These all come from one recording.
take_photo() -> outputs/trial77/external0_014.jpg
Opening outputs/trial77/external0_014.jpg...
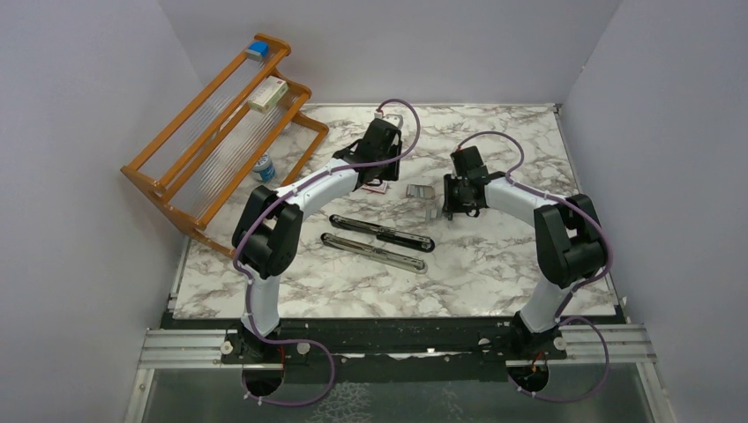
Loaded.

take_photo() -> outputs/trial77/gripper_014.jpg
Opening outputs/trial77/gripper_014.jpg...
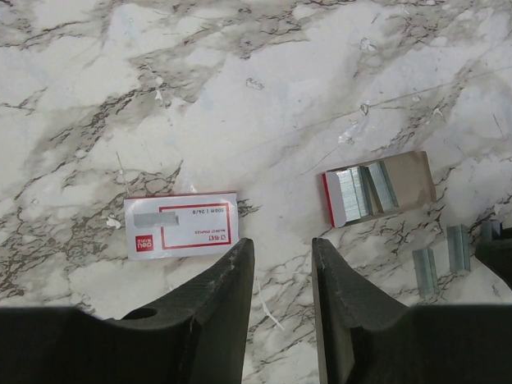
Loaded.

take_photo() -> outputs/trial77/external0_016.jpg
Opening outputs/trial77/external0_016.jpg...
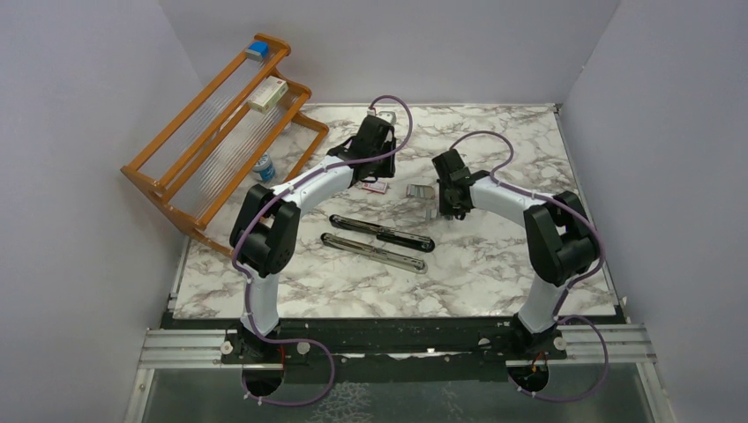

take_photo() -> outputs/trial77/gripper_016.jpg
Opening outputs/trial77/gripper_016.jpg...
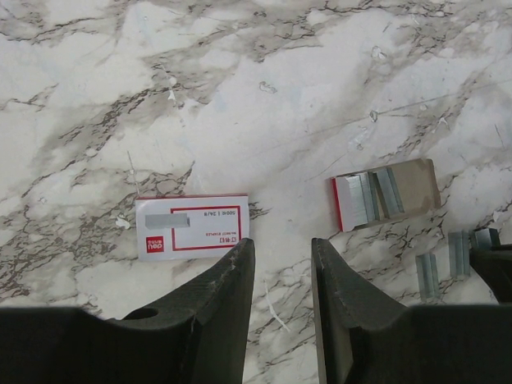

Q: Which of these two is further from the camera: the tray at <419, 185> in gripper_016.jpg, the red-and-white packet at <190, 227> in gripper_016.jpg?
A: The tray.
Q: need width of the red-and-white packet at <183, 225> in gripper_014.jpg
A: Approx. 3.9 centimetres.
